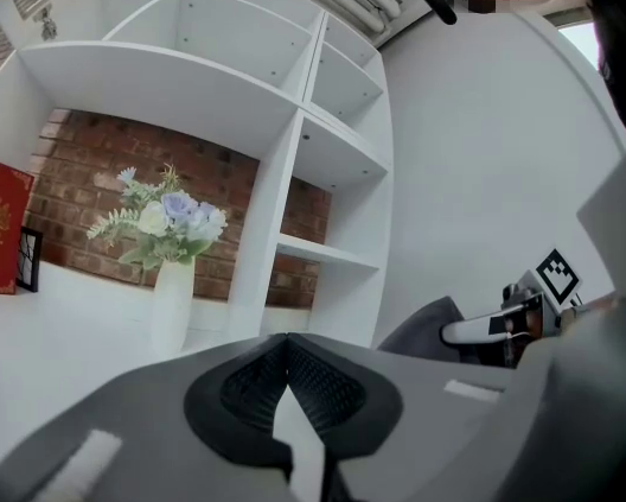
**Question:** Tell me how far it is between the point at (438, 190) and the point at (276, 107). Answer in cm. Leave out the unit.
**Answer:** 67.9

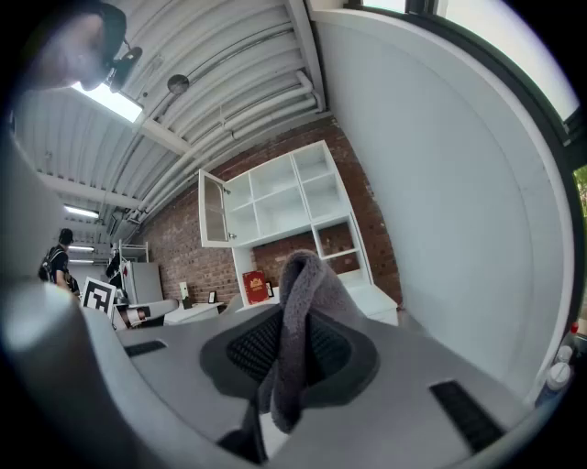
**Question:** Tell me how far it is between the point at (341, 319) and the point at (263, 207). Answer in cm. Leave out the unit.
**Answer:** 126.6

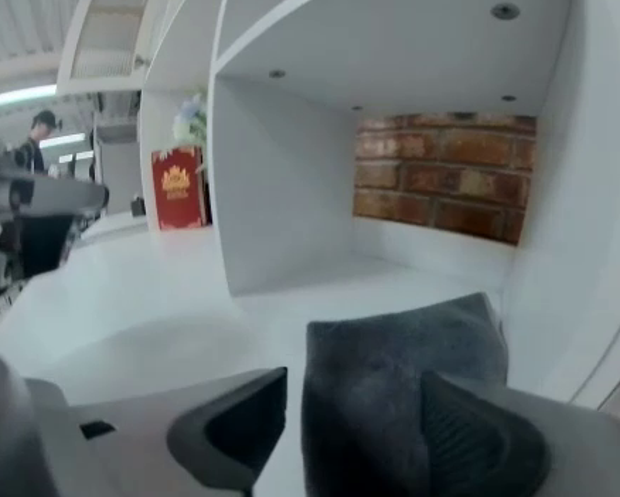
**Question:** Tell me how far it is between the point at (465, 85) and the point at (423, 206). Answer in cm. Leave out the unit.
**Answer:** 23.2

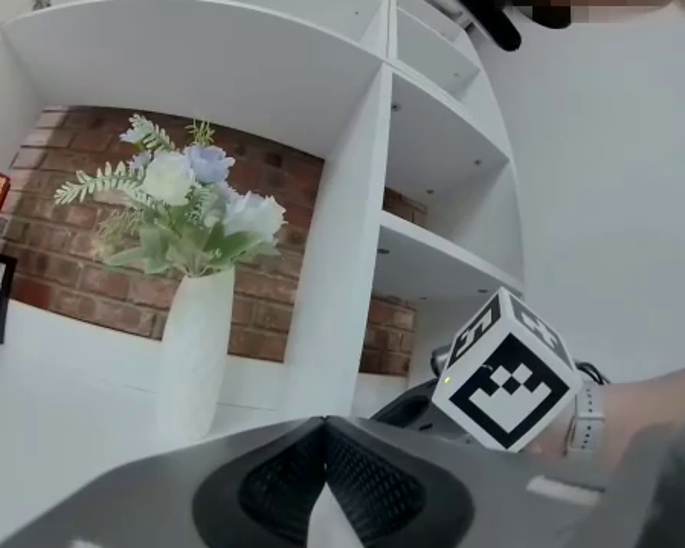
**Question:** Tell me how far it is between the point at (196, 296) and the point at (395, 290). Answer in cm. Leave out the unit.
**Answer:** 32.1

